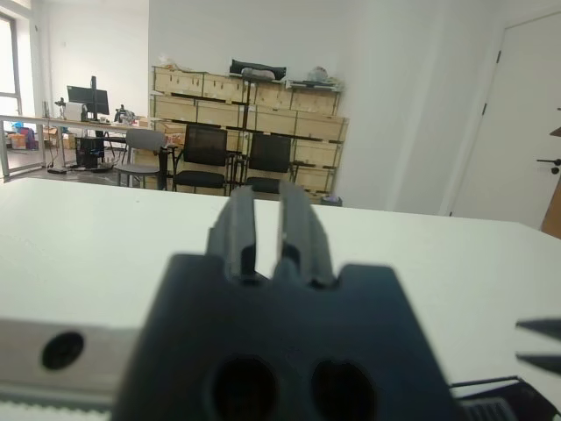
How much distance separates the camera from pixel (463, 348)? In metres, please. Reply in plain English. 0.25m.
Tell me which of pixel (133, 203) and pixel (152, 68) sits nearer to the lens. Reply in plain English. Pixel (133, 203), I think.
what's the real distance pixel (463, 348) to pixel (204, 161)
In metres, please. Reply in plain English. approx 2.70m
Of pixel (536, 125) and pixel (235, 70), which lies nearer to the camera? Reply in plain English. It's pixel (536, 125).
